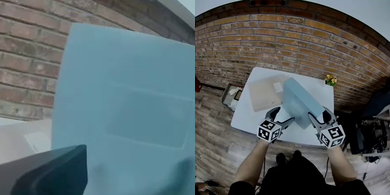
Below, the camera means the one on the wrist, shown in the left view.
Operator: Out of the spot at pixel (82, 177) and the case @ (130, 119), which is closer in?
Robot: spot at pixel (82, 177)
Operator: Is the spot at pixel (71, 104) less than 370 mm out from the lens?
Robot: yes
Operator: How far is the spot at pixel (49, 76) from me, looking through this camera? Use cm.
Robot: 51.0
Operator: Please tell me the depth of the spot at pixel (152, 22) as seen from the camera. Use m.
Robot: 0.538
